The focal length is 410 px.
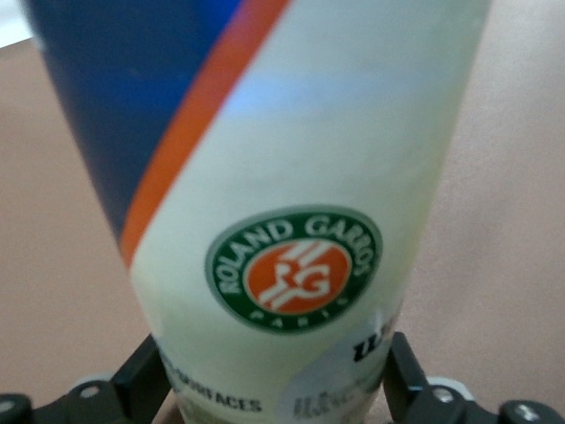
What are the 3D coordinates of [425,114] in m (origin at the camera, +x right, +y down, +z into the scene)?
(0.023, -0.016, 0.065)

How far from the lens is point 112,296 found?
8.06 inches

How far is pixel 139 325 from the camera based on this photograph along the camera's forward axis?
19.3 cm

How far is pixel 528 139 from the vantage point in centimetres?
29.3

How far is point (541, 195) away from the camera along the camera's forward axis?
25.0 centimetres

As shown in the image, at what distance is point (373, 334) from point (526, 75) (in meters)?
0.375

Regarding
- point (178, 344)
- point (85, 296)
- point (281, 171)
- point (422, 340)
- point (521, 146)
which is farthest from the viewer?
point (521, 146)

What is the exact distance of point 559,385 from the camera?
0.166 m

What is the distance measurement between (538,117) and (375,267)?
31.3cm

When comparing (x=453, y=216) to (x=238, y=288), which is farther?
(x=453, y=216)

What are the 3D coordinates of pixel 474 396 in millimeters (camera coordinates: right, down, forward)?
(80, 77, 164)

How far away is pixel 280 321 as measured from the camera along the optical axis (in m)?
0.081

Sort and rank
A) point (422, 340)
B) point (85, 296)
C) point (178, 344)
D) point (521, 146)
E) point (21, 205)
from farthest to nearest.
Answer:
point (521, 146)
point (21, 205)
point (85, 296)
point (422, 340)
point (178, 344)

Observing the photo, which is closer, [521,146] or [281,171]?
[281,171]

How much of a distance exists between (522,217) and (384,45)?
227 millimetres

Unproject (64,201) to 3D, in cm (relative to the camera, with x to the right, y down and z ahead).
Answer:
(-13.4, -0.6, 25.5)

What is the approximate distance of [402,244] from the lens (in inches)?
3.36

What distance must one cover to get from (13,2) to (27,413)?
613 millimetres

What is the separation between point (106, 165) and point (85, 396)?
74 millimetres

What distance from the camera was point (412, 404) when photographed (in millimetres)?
106

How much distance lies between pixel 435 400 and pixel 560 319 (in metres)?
0.124

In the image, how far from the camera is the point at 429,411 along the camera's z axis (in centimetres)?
10.1

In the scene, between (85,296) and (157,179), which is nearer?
(157,179)
